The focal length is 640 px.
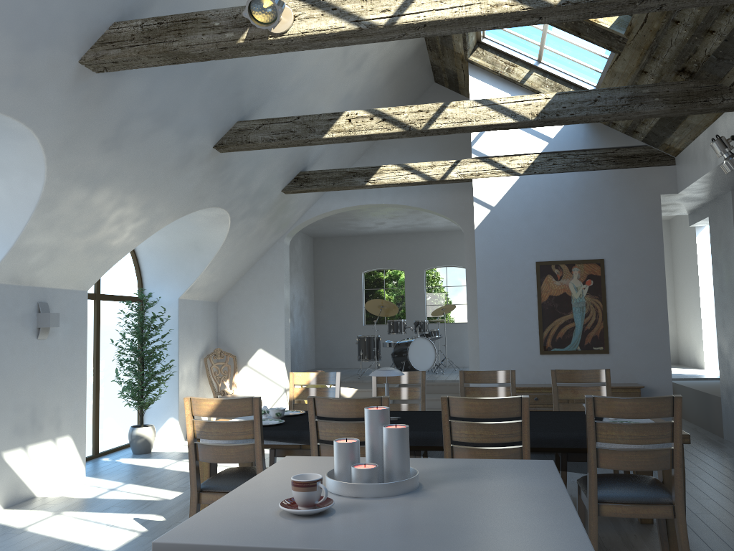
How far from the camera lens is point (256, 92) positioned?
580cm

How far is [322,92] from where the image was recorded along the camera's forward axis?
6.71 meters

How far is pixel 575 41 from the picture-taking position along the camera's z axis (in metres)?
6.36

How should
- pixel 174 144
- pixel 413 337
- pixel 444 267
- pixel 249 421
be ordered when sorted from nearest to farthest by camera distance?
pixel 249 421, pixel 174 144, pixel 413 337, pixel 444 267

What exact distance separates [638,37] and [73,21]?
4.17 m

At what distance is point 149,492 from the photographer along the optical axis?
18.2 feet

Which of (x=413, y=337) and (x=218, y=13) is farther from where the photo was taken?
(x=413, y=337)

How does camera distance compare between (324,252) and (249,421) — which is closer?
(249,421)

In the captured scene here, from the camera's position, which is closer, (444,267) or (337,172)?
(337,172)

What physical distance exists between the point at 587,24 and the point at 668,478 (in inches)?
145

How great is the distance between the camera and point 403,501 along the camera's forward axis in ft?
6.00

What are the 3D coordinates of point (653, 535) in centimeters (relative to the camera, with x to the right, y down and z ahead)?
(185, 168, 411)

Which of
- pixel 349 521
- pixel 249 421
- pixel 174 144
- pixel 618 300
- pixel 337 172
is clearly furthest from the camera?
pixel 337 172

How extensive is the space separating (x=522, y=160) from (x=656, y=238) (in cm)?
170

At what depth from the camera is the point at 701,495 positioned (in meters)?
5.03

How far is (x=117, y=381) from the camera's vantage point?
749 cm

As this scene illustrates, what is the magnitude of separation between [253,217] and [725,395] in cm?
594

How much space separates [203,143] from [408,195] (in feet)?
12.1

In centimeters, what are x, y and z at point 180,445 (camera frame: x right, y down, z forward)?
(-228, 208, 778)

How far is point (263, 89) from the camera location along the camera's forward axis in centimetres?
583

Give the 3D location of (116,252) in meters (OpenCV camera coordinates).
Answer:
(-2.42, -0.22, 6.13)

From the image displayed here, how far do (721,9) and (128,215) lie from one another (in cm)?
496

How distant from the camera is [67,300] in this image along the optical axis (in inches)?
236
